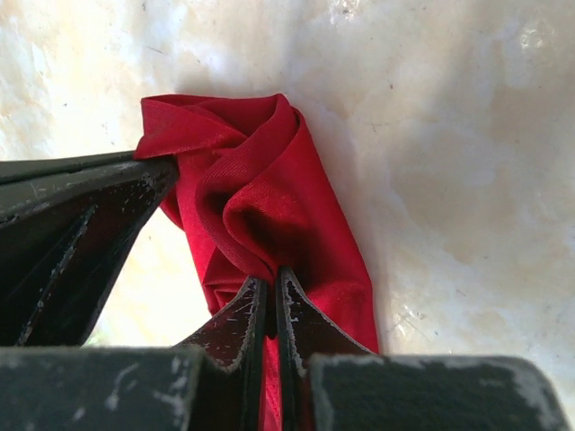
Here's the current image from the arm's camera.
Seen from the camera, of the point at (527, 239) and the point at (298, 86) the further one is the point at (298, 86).
Taking the point at (147, 88) as the reference, the point at (70, 128) is farther away by 2 inches.
Looking through the camera, the point at (316, 183) is about 5 inches away.
The distance between the lens and the point at (145, 271) is 10 inches.
